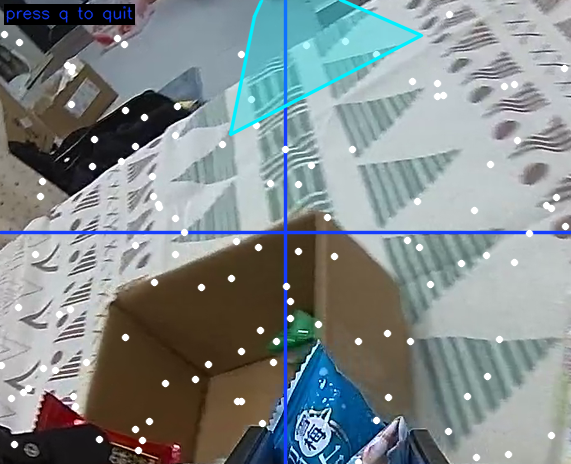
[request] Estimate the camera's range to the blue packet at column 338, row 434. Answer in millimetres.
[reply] 132 millimetres
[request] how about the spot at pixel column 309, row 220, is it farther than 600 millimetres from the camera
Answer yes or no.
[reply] No
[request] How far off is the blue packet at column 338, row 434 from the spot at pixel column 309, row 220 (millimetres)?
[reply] 177 millimetres
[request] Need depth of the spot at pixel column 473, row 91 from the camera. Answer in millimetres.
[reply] 432 millimetres
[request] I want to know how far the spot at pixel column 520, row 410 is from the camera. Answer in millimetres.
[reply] 275 millimetres
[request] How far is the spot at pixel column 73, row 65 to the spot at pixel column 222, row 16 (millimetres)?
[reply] 564 millimetres
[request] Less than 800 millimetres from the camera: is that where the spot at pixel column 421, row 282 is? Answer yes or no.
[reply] Yes
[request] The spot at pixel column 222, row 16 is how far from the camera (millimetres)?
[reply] 2056 millimetres
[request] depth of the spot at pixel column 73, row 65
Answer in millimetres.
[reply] 2097 millimetres
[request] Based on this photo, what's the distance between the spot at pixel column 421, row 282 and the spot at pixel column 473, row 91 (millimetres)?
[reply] 163 millimetres
